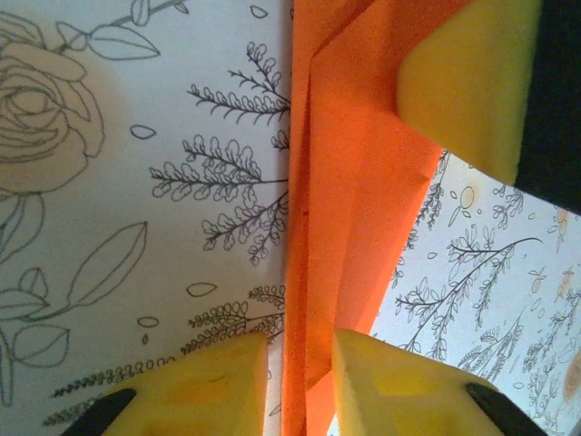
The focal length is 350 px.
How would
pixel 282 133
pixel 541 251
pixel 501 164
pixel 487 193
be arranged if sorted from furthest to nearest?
pixel 541 251 → pixel 487 193 → pixel 282 133 → pixel 501 164

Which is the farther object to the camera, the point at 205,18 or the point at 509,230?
the point at 509,230

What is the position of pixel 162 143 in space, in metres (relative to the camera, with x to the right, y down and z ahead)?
(-0.027, -0.015, 0.073)

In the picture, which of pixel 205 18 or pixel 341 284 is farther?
pixel 341 284

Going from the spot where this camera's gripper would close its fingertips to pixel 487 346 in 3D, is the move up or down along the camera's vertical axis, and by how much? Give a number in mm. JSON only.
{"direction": "down", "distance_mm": 27}

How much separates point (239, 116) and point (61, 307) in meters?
0.053

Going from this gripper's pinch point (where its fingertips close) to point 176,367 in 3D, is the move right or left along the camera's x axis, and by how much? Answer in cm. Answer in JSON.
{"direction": "left", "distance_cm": 2.6}

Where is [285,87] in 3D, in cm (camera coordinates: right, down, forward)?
(-0.2, -3.2, 8.6)

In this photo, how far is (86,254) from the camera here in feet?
0.225

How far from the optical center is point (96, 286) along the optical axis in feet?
0.231

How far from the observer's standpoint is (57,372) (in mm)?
69

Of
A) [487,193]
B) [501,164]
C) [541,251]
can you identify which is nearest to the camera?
[501,164]

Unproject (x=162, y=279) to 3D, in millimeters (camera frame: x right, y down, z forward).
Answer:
(-29, 13, 77)

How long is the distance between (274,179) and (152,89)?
0.034 metres

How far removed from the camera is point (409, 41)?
9.5 cm

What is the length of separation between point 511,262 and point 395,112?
11.4 centimetres

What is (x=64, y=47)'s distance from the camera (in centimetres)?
6.1

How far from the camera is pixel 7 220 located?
6.1 cm

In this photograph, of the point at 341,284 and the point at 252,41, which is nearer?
the point at 252,41

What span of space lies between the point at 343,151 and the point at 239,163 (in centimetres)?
2.9

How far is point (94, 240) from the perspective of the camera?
69mm

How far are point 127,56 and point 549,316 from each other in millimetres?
244

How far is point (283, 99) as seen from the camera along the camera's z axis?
3.40 inches

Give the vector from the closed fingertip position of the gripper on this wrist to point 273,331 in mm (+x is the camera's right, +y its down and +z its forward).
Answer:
(-7, -3, 3)

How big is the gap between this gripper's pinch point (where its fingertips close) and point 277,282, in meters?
0.019

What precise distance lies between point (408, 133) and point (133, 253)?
0.260 ft

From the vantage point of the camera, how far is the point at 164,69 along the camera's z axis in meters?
0.071
